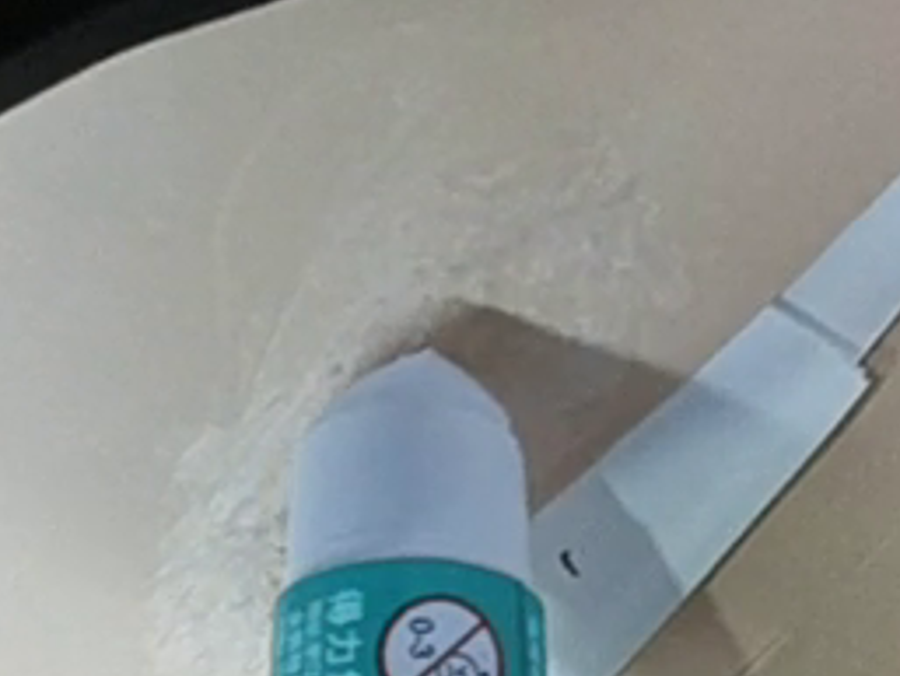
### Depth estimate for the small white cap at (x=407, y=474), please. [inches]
3.7 inches.

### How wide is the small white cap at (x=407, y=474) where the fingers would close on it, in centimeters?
1.9 centimeters.

